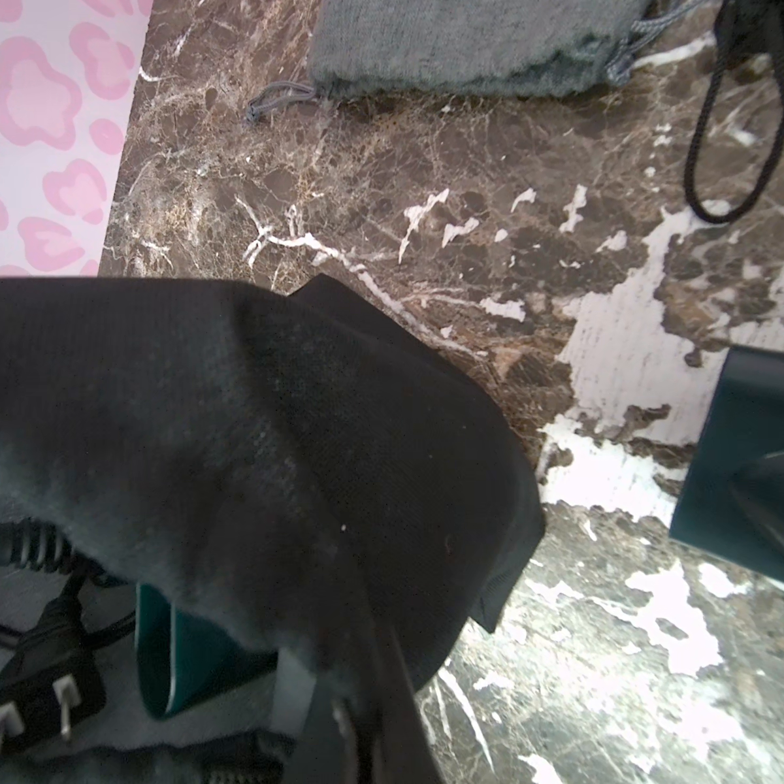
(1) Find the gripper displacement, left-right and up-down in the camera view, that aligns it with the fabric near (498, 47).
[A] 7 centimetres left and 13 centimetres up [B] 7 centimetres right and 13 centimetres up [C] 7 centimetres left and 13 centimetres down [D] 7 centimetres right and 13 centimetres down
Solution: [B]
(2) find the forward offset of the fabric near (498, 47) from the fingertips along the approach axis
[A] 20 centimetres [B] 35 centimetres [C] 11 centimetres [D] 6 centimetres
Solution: [A]
